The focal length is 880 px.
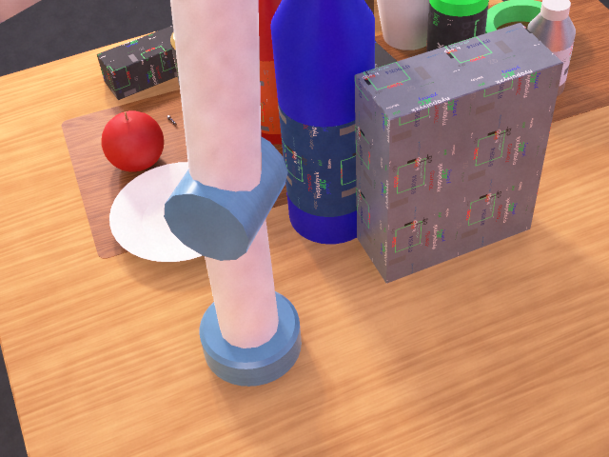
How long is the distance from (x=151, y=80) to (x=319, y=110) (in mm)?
374

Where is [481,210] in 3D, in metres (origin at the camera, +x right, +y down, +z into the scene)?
(0.167, -0.017, 0.830)

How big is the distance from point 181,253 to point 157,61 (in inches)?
11.57

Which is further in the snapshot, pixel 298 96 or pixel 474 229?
pixel 474 229

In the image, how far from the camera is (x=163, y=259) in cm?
86.4

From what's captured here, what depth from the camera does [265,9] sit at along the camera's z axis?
0.882 meters

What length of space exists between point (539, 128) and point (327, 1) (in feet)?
0.735

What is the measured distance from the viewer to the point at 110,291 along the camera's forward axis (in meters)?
0.861

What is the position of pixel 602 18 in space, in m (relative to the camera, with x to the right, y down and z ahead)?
(0.377, -0.265, 1.117)

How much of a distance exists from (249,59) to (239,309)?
9.73 inches

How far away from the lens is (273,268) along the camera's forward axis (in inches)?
34.22

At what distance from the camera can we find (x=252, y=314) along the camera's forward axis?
0.731m

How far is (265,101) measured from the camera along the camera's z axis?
946 mm

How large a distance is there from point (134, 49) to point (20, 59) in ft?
5.069

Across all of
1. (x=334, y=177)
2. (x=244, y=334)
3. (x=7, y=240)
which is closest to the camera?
(x=244, y=334)

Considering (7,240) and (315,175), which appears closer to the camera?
(315,175)

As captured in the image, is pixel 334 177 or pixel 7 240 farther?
pixel 7 240

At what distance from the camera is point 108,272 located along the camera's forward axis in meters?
0.877

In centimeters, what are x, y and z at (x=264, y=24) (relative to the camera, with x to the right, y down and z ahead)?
(-4.1, -20.5, 88.6)

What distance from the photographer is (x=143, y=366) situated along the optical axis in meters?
0.800

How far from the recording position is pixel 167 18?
255.7 cm

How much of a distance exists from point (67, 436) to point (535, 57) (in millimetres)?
510

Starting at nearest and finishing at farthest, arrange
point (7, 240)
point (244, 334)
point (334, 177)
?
point (244, 334), point (334, 177), point (7, 240)
